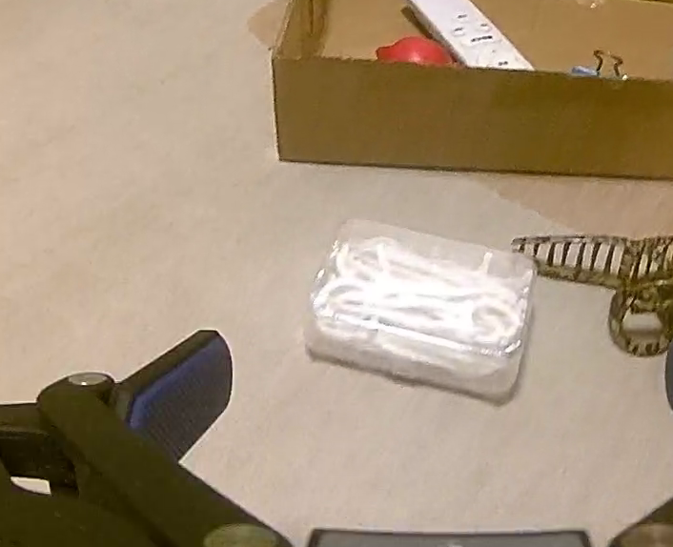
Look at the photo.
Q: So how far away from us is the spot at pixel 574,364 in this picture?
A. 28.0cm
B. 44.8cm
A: A
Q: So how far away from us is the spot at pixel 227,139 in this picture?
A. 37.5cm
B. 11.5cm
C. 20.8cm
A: A
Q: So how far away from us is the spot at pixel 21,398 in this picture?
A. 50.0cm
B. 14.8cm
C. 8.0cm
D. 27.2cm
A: D
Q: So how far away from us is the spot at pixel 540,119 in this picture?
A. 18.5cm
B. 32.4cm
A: B
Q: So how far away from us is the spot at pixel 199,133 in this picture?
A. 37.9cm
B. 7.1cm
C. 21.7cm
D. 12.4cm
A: A
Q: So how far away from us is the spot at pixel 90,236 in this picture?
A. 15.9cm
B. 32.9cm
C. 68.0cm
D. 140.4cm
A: B
